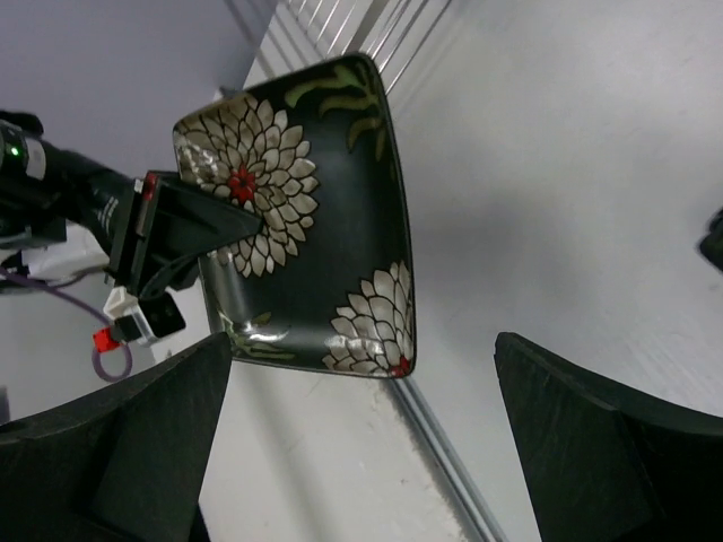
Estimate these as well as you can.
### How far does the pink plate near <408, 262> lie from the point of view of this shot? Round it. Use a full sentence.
There isn't a pink plate in this view.

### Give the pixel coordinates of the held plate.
<304, 226>

